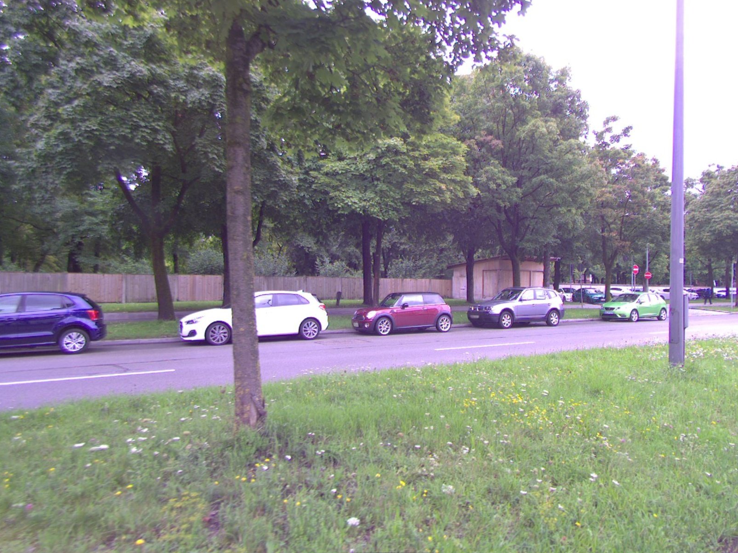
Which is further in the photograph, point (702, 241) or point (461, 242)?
point (702, 241)

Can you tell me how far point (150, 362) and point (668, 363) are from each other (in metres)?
9.01

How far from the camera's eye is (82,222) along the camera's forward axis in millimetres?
30478

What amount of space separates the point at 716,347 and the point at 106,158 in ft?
45.9

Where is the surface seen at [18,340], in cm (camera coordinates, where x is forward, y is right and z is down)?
(1067, -784, 139)

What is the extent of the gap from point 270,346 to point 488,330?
7472 mm

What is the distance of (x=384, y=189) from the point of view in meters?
16.6

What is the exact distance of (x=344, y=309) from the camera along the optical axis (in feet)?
73.7

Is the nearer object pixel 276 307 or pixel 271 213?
pixel 276 307

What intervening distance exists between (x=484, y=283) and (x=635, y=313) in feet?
58.3

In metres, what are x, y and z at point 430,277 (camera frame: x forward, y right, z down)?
(42.51, 5.85, 0.12)

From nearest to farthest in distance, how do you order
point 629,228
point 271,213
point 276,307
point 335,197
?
point 276,307, point 335,197, point 271,213, point 629,228

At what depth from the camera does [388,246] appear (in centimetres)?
6215

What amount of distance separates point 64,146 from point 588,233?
27404 millimetres

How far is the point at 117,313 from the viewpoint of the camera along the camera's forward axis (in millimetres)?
19204

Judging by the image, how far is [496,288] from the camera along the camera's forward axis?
125ft

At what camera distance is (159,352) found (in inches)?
426

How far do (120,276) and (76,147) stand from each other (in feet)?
64.5

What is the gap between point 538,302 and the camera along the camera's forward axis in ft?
61.0

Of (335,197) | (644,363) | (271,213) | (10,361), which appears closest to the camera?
(644,363)

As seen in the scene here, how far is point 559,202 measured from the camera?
66.2ft

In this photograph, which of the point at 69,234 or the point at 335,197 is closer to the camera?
the point at 335,197

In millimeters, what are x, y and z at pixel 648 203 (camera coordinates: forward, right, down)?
(26233, 16635, -4201)
